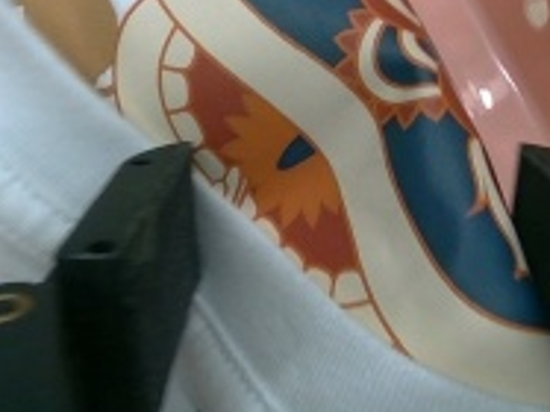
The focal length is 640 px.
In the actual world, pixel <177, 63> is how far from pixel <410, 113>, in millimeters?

The distance is about 36 millimeters.

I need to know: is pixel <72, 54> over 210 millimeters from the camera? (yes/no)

no

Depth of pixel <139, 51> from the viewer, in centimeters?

9.9 centimeters, roughly.

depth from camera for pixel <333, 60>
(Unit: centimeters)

Pixel <333, 60> sits about 9.1 centimeters away.

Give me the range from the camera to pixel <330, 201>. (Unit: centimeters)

The depth is 9.1 centimeters.

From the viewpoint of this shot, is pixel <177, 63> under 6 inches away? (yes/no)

yes

